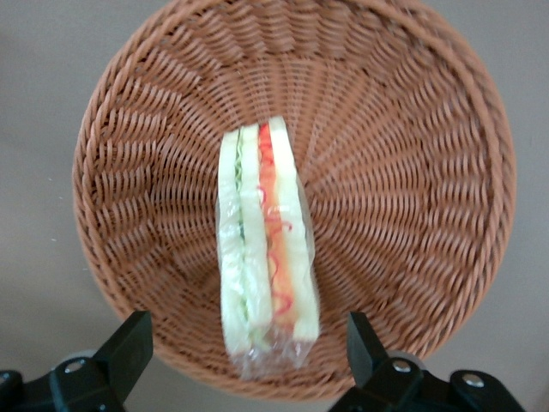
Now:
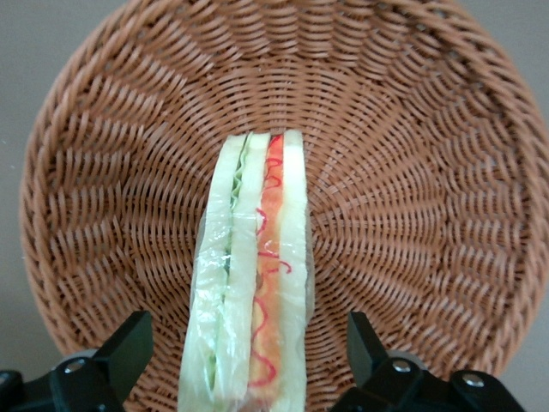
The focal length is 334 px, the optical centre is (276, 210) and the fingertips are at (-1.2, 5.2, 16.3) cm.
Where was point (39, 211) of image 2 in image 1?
[92, 225]
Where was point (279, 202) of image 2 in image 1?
[273, 177]
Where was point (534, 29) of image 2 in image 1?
out of view
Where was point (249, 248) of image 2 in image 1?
[256, 217]
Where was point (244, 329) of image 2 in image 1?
[262, 275]
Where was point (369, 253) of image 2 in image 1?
[363, 207]
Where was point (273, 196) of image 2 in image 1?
[268, 173]
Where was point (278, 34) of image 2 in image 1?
[246, 39]
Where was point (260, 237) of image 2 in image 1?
[263, 207]
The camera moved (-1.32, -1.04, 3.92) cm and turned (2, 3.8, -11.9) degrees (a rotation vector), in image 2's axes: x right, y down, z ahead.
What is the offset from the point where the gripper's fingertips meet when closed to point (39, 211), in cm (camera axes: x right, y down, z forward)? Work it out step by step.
In image 1: (92, 225)
Lens distortion: small
Without the rotation = (92, 225) rotated by (-2, -3.8, 11.9) degrees = (62, 195)
Disparity in x = 62 − 39 = 23 px
Pixels from centre = 62 − 276 = -214 px
Depth = (focal length × move right − pixels from centre × move ahead) / disparity = (334 × (-1.32) − (-214) × 3.92) / 23 = (-440.88 − (-838.88)) / 23 = 398 / 23 = 17.3 cm
Right of the camera = (x − centre x) × depth / focal length = (39 − 276) × 17.3 / 334 = -12.3 cm
Down from the camera = (y − centre y) × depth / focal length = (211 − 210) × 17.3 / 334 = 0.1 cm
From the fingertips = (right, down, depth) − fingertips = (-12.3, 0.1, 17.3) − (-1.2, 5.2, 16.3) = (-11.1, -5.1, 1.0) cm
Is that point where the fingertips would close? no
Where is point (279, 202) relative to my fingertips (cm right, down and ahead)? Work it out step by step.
In image 1: (273, 177)
Lens distortion: small
Without the rotation = (273, 177) rotated by (-2, -3.8, 11.9) degrees = (257, 186)
Disparity in x = 257 − 279 = -22 px
Pixels from centre = 257 − 276 = -19 px
Depth = (focal length × move right − pixels from centre × move ahead) / disparity = (334 × (-1.32) − (-19) × 3.92) / (-22) = (-440.88 − (-74.48)) / (-22) = -366.4 / (-22) = 16.7 cm
Right of the camera = (x − centre x) × depth / focal length = (279 − 276) × 16.7 / 334 = 0.1 cm
Down from the camera = (y − centre y) × depth / focal length = (202 − 210) × 16.7 / 334 = -0.4 cm
From the fingertips = (right, down, depth) − fingertips = (0.1, -0.4, 16.7) − (-1.2, 5.2, 16.3) = (1.3, -5.6, 0.4) cm
Is that point where the fingertips would close? no
